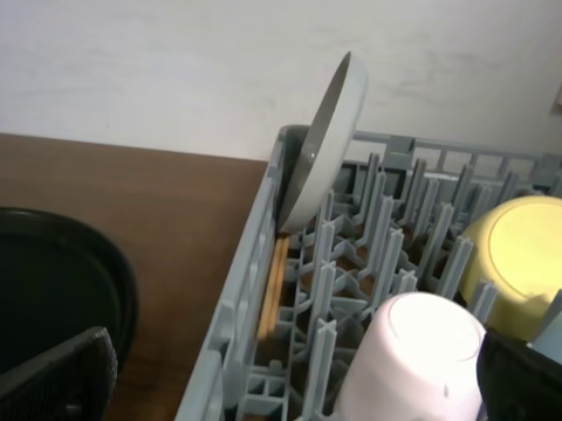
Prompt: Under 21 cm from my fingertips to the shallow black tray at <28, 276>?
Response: No

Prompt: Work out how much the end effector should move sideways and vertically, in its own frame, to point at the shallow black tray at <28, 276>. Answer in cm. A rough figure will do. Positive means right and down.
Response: (-24, 13)

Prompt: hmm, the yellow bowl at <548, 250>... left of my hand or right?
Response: right

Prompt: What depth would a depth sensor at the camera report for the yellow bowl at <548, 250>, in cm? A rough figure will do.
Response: 28

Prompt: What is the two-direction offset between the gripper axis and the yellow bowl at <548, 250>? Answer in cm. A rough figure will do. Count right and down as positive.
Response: (19, 7)

